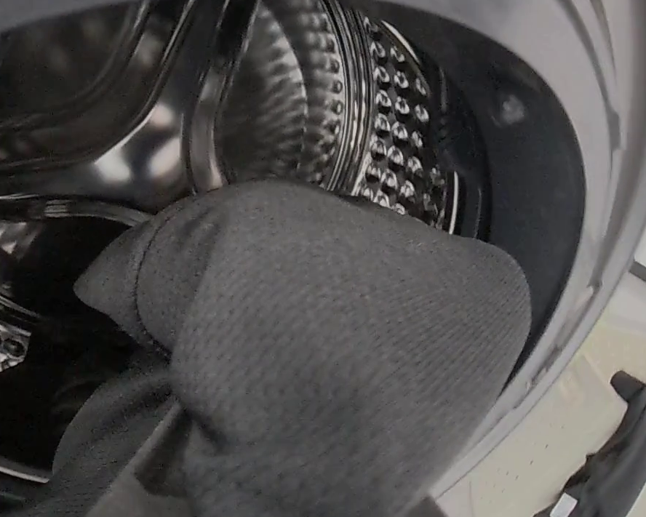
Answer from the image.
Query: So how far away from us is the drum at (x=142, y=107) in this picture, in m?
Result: 0.264 meters
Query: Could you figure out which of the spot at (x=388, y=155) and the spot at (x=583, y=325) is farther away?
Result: the spot at (x=388, y=155)
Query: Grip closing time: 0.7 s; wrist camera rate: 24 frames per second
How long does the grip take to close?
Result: 0.7 seconds
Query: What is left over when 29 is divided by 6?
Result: A remainder of 5
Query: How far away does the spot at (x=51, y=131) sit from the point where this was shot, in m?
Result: 0.242 meters
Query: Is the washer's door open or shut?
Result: Open
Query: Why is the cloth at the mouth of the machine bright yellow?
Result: It's actually dark grey.
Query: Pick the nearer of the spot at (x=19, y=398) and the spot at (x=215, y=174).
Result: the spot at (x=19, y=398)
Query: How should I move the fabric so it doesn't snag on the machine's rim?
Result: Bunch it up and move it gently.
